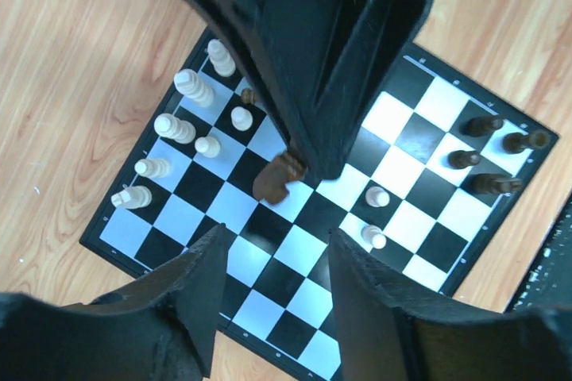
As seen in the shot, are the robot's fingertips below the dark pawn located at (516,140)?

Yes.

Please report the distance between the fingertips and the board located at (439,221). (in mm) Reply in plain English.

I'd put it at 179 mm.

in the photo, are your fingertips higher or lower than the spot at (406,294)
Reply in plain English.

The fingertips are higher in the photo.

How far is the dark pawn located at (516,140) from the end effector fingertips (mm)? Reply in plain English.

roughly 216 mm

